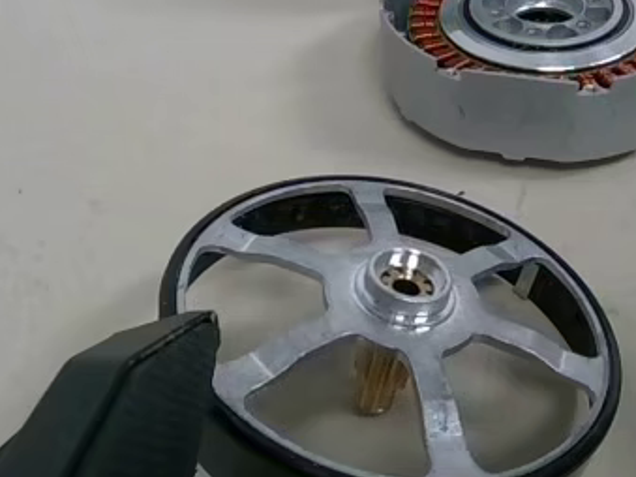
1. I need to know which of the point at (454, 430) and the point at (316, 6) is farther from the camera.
The point at (316, 6)
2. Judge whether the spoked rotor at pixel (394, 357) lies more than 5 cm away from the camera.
Yes
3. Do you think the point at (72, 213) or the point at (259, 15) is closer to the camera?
The point at (72, 213)
